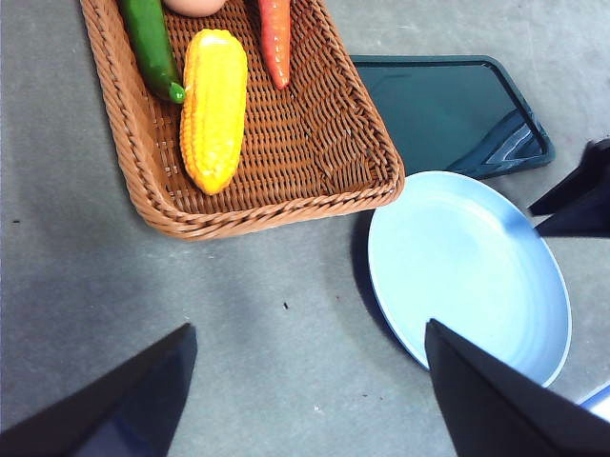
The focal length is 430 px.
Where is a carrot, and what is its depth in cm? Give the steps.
Location: (274, 39)
Endpoints: (261, 45), (289, 43)
Span in pixels = sqrt((289 - 261)^2 + (45 - 43)^2) = 28 px
True span: about 2.5 cm
Depth = focal length * true span / span in pixels = 430 * 2.5 / 28 = 38.4 cm
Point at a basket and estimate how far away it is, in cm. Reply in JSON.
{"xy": [315, 153], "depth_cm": 37.8}
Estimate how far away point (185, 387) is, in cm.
11.3
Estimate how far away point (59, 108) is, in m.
0.33
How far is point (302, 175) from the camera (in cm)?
36.4
